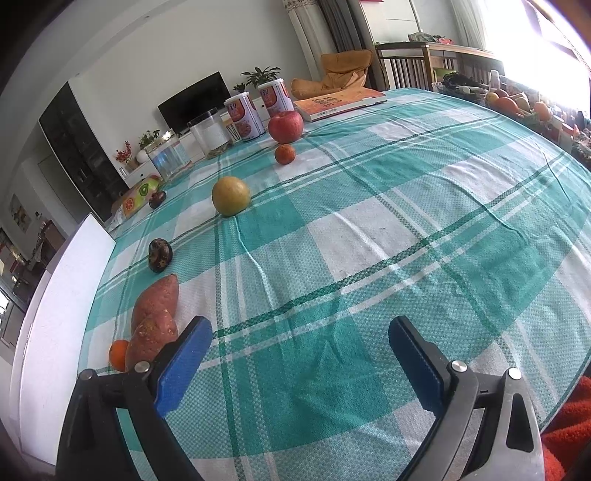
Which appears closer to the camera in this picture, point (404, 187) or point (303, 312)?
point (303, 312)

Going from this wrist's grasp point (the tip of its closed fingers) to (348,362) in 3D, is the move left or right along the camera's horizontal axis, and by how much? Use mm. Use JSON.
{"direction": "right", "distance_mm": 29}

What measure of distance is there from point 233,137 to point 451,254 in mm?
567

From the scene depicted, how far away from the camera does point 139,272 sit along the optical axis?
0.899 ft

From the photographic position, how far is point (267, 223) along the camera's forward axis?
242 mm

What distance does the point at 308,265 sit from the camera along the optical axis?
7.30 inches

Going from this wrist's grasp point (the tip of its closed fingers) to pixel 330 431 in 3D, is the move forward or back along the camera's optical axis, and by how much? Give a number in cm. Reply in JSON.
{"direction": "back", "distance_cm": 3.2}

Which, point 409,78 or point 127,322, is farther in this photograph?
point 409,78

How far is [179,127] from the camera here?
2240mm

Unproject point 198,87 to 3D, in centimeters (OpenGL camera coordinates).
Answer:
(-120.9, 199.6, -198.2)

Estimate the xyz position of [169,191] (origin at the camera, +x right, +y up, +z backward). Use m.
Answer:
(-0.307, 0.148, -0.460)

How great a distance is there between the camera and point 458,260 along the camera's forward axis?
0.140 metres

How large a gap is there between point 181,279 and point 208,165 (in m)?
0.348

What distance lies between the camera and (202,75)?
1.915 m

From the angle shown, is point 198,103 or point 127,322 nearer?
point 127,322

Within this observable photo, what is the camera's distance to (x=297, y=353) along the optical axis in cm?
13.8

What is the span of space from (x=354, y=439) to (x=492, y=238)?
179mm

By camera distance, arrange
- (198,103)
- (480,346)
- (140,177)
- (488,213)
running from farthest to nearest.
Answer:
(140,177), (198,103), (488,213), (480,346)

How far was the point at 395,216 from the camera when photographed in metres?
0.191

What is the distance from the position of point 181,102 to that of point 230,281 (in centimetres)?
295.6

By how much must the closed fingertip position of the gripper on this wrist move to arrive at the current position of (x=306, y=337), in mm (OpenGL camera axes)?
(3, -18, -15)

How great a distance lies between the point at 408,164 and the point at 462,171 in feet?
0.226

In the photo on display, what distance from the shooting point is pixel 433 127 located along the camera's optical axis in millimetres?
290

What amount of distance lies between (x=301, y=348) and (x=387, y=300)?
0.065 meters

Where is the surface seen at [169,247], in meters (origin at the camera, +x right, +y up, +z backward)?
(-0.162, 0.009, -0.252)

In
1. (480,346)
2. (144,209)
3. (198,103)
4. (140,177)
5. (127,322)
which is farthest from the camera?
(140,177)

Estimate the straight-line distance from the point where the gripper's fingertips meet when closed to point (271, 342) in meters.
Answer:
0.037
